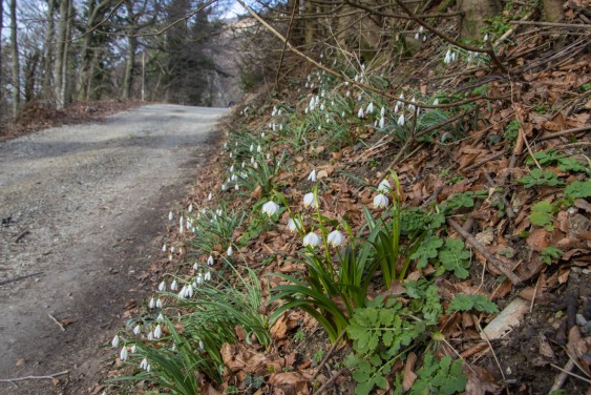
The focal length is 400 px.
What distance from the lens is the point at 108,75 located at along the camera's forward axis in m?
24.0

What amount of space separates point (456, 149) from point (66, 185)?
249 inches

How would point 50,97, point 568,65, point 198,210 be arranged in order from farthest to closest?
point 50,97 > point 198,210 > point 568,65

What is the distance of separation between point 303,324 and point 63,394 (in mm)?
1767

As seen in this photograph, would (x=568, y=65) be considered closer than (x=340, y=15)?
Yes

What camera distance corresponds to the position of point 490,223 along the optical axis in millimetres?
2321

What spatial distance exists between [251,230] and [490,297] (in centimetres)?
252

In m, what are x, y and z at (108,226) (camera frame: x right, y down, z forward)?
(-2.54, 0.39, 5.35)

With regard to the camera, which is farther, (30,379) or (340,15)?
(340,15)

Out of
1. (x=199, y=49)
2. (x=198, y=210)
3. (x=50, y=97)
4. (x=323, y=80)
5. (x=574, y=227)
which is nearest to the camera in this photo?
(x=574, y=227)

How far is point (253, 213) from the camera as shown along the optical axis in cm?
443

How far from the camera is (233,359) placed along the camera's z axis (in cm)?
249

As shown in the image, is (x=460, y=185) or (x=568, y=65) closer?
(x=460, y=185)

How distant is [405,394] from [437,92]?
10.1 ft

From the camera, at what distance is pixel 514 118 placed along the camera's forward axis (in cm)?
298

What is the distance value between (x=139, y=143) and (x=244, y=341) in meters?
8.70

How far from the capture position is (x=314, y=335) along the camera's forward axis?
2.39 metres

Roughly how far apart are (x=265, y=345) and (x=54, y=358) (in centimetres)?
179

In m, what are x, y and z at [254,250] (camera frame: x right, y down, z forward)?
(-0.39, 0.50, 3.76)

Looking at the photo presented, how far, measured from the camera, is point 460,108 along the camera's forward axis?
134 inches

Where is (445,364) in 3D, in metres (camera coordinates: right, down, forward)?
(0.63, 0.70, 1.68)

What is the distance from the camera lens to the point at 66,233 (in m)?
5.09

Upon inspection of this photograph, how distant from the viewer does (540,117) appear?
277 cm
